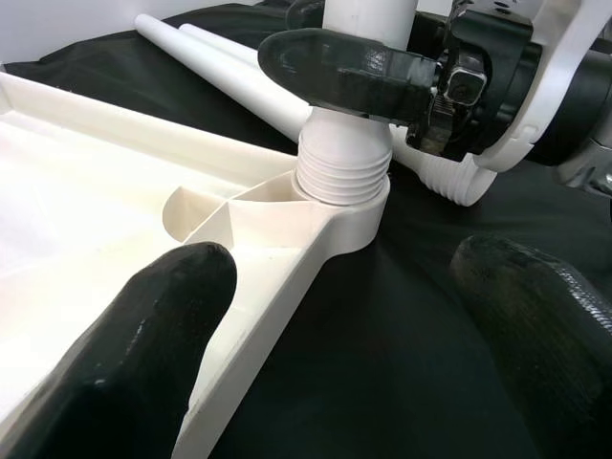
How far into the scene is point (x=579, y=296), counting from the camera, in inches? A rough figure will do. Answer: 3 inches
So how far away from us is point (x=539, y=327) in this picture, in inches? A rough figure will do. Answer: 3 inches
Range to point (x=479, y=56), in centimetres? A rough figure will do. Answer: 12 centimetres
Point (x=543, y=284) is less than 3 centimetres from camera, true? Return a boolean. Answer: false
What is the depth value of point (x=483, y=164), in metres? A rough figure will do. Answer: 0.15 metres
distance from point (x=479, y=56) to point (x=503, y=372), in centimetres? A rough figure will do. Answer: 10 centimetres
